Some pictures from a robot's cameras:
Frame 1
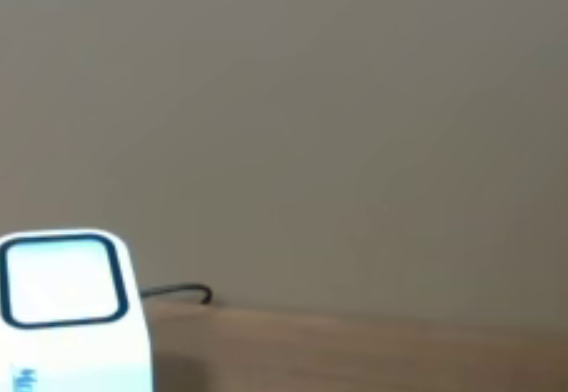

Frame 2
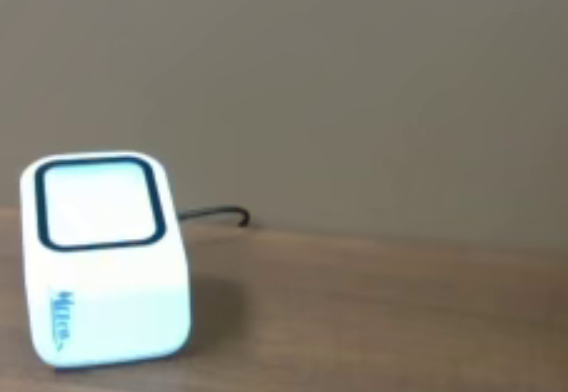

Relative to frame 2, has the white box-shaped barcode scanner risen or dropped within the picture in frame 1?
dropped
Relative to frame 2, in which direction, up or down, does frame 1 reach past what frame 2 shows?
up
